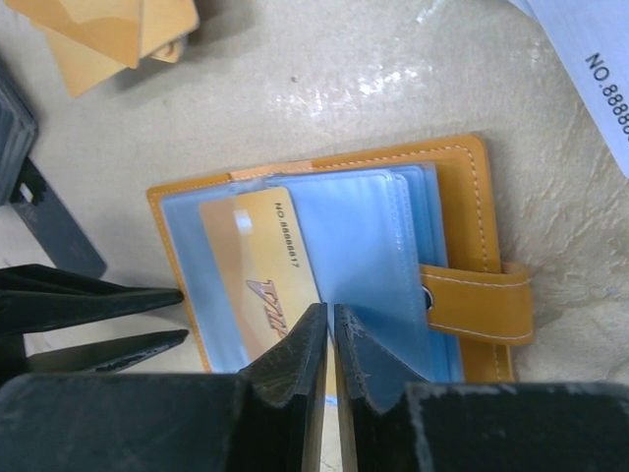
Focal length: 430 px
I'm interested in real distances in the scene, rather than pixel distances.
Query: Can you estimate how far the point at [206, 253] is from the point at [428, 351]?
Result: 10.5 cm
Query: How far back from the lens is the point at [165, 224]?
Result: 20.8 cm
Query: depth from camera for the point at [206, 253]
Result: 19.1 cm
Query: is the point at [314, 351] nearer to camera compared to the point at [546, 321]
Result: yep
